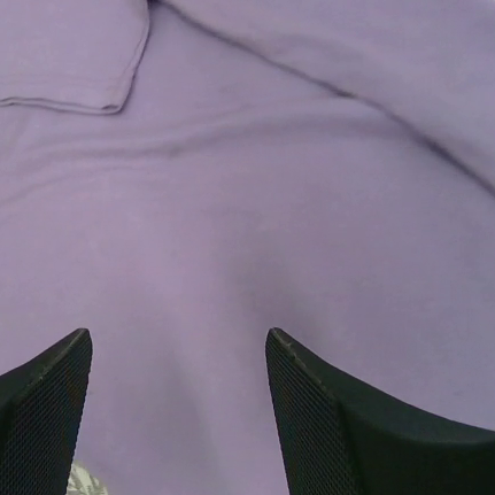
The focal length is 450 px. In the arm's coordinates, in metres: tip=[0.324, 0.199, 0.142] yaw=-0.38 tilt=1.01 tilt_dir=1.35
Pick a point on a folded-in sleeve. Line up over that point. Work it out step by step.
Folded-in sleeve: pixel (21, 57)
Spot straight below the gripper: (231, 337)
Gap right in the image ≈ -0.153 m
Gap up in the image ≈ 0.202 m
Image right, in the arm's axes = (cos(yaw), sin(yaw)) = (cos(-0.38), sin(-0.38)) = (0.929, -0.371)
Image up, in the arm's axes = (-sin(yaw), cos(yaw)) = (0.371, 0.929)
Move = gap right × image right + gap up × image up = -0.153 × (0.929, -0.371) + 0.202 × (0.371, 0.929) = (-0.067, 0.244) m
Goal = tip + move = (0.324, 0.199) + (-0.067, 0.244) = (0.257, 0.443) m
Distance to move = √((-0.067)² + 0.244²) = 0.253 m
Lined up to begin with (within 0.02 m)? 0.253 ≥ 0.02, so no
